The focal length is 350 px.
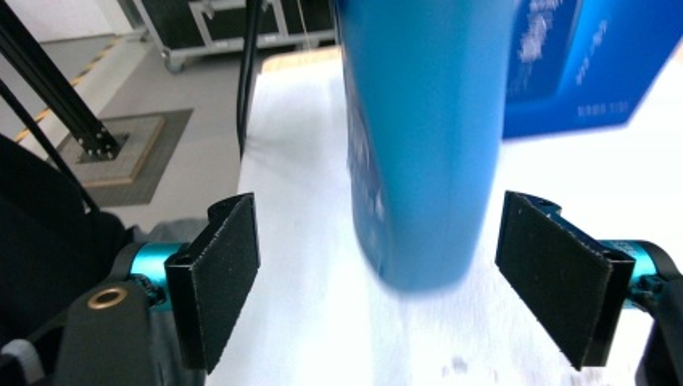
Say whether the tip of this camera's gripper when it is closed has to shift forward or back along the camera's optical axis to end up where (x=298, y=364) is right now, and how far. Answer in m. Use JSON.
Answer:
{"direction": "forward", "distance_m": 0.115}

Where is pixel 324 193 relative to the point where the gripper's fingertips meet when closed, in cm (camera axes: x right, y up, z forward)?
(-2.4, 0.5, 21.5)

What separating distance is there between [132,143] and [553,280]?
1.70 m

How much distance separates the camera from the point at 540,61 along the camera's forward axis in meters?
0.28

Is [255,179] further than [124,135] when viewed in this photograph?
No

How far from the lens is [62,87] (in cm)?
125.7

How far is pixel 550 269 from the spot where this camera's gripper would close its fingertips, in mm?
52

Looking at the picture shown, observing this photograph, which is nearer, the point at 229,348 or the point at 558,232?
the point at 558,232

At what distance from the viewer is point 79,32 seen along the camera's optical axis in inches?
98.23

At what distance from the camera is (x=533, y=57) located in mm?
278

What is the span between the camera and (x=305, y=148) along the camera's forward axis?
1.232 feet

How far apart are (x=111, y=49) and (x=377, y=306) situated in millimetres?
2798

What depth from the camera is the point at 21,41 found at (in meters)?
1.13

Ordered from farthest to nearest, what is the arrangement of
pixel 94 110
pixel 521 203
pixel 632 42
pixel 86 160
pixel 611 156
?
pixel 94 110 > pixel 86 160 > pixel 611 156 > pixel 632 42 > pixel 521 203

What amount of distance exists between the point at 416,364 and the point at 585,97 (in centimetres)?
27.3

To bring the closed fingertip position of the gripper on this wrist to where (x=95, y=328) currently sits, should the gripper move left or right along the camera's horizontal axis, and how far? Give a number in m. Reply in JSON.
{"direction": "left", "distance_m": 0.046}

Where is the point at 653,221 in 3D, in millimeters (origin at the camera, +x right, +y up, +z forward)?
(241, -22, 268)

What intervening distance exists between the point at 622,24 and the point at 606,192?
131mm

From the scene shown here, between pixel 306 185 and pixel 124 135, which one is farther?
pixel 124 135

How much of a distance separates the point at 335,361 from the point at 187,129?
1.55 meters

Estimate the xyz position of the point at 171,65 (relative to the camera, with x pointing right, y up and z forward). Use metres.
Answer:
(-0.939, 0.706, 1.928)

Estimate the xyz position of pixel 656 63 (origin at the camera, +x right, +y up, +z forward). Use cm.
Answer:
(26.2, 10.7, 28.9)

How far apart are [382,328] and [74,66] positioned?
2728 mm

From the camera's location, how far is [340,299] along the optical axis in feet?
0.83

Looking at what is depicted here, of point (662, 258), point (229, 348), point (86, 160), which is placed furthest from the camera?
point (86, 160)

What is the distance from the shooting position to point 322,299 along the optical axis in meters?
0.26

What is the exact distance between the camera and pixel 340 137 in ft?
1.25
